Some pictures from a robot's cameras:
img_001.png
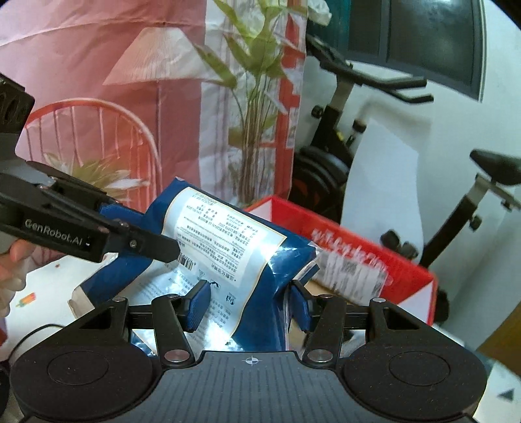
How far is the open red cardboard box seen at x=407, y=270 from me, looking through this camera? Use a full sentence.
The open red cardboard box seen at x=407, y=270 has a depth from the camera of 11.6 inches.
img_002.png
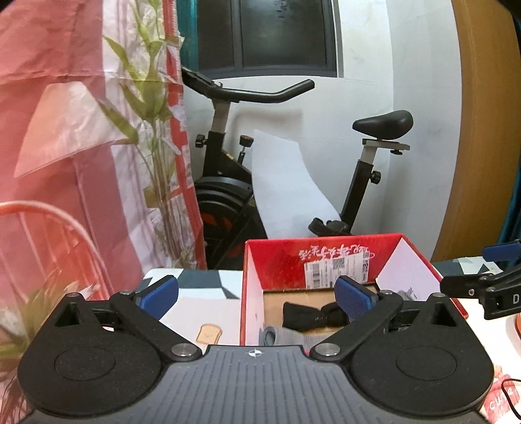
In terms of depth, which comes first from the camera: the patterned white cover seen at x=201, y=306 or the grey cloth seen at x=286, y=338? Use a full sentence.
Between the patterned white cover seen at x=201, y=306 and the grey cloth seen at x=286, y=338, the one closer to the camera is the grey cloth.
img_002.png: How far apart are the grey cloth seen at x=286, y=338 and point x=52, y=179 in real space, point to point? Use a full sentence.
The grey cloth seen at x=286, y=338 and point x=52, y=179 sit about 15.9 inches from each other.
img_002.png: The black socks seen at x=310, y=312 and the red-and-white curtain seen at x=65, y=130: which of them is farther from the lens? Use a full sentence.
Of the two, the black socks seen at x=310, y=312 and the red-and-white curtain seen at x=65, y=130, the farther is the black socks.
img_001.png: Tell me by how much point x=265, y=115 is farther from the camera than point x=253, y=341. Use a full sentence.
Measured from the camera, point x=265, y=115 sits behind point x=253, y=341 by 21.1 inches.
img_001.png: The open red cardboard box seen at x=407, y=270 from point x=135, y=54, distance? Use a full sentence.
The 3D distance between the open red cardboard box seen at x=407, y=270 and point x=135, y=54 comes to 23.4 inches.
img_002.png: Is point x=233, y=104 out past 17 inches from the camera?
Yes
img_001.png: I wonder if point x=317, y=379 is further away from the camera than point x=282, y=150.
No
